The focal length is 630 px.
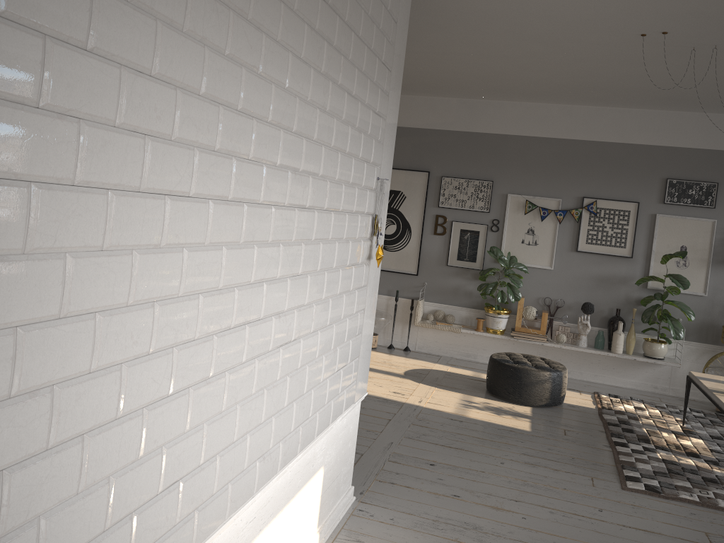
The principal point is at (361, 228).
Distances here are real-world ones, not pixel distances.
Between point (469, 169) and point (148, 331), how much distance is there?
20.3 ft

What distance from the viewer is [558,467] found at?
4.21 metres

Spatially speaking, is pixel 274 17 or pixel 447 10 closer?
pixel 274 17

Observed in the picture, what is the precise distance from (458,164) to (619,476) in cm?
397

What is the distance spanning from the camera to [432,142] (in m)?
7.36

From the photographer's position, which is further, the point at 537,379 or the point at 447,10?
the point at 537,379

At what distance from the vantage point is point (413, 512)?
334cm

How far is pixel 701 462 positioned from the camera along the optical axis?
4.59m

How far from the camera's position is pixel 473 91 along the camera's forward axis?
6.81 m

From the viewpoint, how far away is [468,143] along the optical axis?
23.8 ft

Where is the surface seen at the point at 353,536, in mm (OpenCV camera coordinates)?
(-39, 1490, 3024)

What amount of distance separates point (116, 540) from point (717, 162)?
22.4 feet

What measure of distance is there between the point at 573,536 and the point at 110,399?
2.86 meters

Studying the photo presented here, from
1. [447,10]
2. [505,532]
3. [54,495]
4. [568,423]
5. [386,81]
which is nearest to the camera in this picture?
[54,495]

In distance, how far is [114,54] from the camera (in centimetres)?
117

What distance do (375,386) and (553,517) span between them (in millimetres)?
2406

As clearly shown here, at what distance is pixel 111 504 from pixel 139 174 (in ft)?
2.30

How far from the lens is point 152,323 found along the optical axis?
1.39m

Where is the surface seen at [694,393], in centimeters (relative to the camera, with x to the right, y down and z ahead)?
(349, 173, 657)

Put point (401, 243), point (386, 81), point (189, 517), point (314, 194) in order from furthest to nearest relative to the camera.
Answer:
point (401, 243) > point (386, 81) > point (314, 194) > point (189, 517)

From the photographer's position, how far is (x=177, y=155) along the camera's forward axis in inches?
55.3

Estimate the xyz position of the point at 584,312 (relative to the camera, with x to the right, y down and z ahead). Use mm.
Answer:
(2381, 893, 6698)

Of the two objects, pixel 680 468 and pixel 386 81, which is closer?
pixel 386 81
